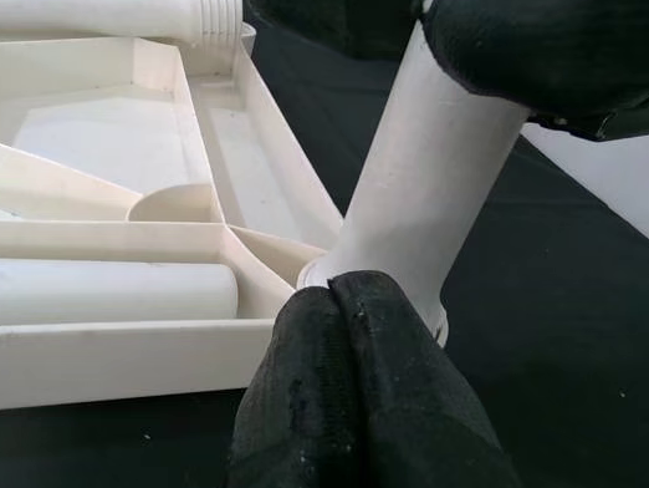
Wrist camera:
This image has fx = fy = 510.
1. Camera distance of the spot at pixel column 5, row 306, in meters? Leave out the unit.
0.139
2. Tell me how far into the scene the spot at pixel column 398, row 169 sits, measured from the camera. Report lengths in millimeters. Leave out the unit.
126
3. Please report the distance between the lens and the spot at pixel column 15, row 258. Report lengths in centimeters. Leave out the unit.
15.9
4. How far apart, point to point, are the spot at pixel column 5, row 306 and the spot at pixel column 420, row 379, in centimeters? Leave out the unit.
12.7
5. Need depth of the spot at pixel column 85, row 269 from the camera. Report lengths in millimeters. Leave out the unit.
151
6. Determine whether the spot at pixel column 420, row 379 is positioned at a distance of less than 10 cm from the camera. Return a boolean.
true
